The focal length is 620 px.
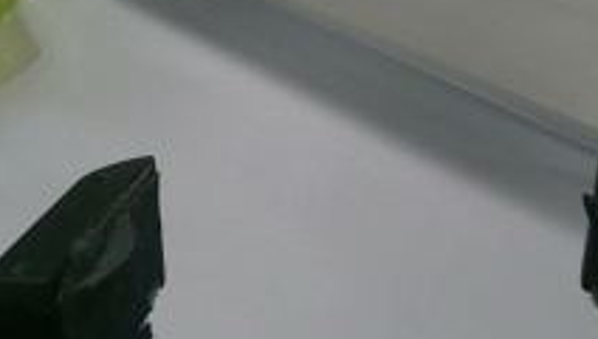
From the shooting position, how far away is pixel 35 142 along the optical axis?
14.46 inches

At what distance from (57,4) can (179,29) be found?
106 millimetres

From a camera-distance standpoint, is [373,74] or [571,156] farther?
[373,74]

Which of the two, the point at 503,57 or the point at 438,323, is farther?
the point at 503,57

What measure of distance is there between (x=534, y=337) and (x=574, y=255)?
0.136ft

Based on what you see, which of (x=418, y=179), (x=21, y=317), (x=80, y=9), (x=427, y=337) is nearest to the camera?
(x=21, y=317)

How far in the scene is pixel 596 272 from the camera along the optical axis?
0.093 meters

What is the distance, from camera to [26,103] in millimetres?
387

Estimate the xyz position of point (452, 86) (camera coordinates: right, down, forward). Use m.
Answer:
(0.083, -0.045, 0.325)

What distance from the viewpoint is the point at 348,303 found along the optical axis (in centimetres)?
27.3

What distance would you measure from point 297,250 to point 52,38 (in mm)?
244

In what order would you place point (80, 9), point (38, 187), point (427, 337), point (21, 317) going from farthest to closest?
point (80, 9)
point (38, 187)
point (427, 337)
point (21, 317)

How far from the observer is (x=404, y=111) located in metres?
0.322

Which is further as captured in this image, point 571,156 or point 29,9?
point 29,9

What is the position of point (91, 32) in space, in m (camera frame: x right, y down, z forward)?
(-0.138, -0.092, 0.412)

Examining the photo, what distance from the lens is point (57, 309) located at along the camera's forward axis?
6.6 cm

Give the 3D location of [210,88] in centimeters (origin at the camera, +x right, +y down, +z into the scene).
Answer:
(-5.2, -4.7, 36.2)

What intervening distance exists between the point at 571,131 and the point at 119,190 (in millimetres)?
254

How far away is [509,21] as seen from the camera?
32.2 cm

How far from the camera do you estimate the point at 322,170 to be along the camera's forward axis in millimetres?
314

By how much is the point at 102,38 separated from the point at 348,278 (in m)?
0.239

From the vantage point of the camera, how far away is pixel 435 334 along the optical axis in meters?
0.257

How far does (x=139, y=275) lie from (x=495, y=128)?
0.823 ft
